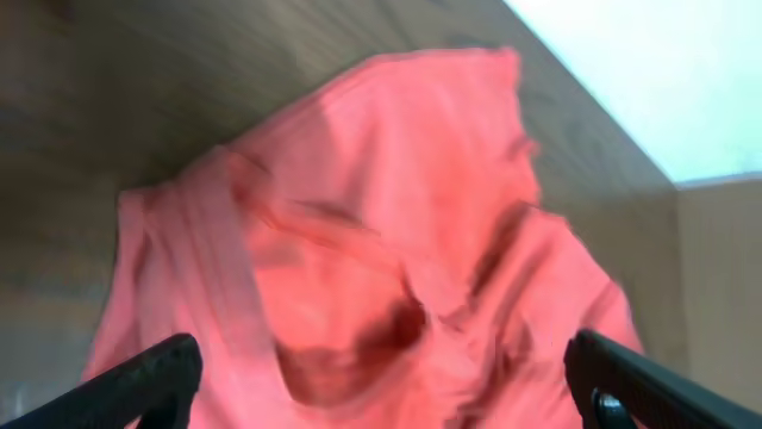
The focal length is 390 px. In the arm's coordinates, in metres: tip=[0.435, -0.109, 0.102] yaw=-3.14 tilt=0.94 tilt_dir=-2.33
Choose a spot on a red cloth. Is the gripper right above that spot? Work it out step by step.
Red cloth: at (366, 272)
Going straight down, the gripper lands at: (236, 322)
Gap right in the image ≈ 0.091 m
Gap up in the image ≈ 0.023 m
Image right, in the arm's axes = (cos(yaw), sin(yaw)) = (cos(-3.14), sin(-3.14)) = (-1.000, -0.002)
Image up, in the arm's axes = (-sin(yaw), cos(yaw)) = (0.002, -1.000)
Move = gap right × image right + gap up × image up = 0.091 × (-1.000, -0.002) + 0.023 × (0.002, -1.000) = (-0.091, -0.023) m
New position = tip + move = (0.435, -0.109) + (-0.091, -0.023) = (0.344, -0.132) m
Length of the move = √((-0.091)² + (-0.023)²) = 0.094 m
Lined up (within 0.02 m)? 0.094 ≥ 0.02, so no
